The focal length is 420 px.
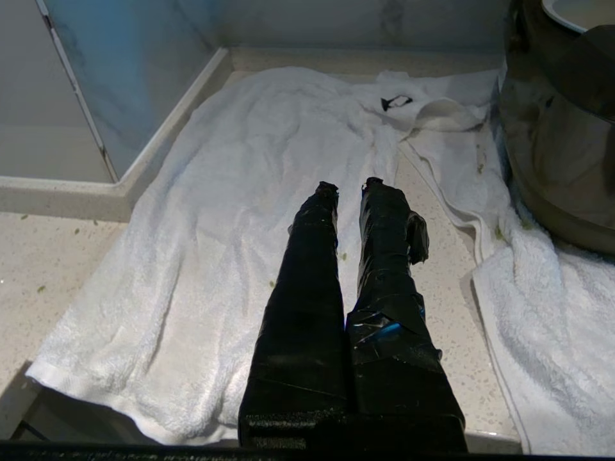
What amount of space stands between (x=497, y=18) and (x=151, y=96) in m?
0.54

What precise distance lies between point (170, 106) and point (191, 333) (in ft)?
1.14

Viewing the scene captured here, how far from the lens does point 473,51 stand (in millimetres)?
715

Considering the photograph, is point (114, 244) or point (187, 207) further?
point (187, 207)

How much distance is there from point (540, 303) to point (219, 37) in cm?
66.7

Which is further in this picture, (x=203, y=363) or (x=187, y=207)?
(x=187, y=207)

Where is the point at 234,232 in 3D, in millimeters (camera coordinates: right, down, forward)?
(-81, 3, 459)

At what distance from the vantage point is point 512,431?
30.8cm

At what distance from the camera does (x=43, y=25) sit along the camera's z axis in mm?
346

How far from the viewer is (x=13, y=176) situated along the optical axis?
0.48 meters

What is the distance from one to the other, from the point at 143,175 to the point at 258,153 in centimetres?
15.5

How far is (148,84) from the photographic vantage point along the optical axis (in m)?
0.51

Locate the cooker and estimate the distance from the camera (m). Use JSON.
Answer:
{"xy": [599, 129], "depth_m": 0.321}

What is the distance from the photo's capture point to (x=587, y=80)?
0.32 meters

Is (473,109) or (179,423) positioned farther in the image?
(473,109)

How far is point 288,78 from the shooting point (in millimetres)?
717

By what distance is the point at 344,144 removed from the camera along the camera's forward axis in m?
0.58

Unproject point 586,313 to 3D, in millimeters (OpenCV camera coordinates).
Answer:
(240, 72, 370)
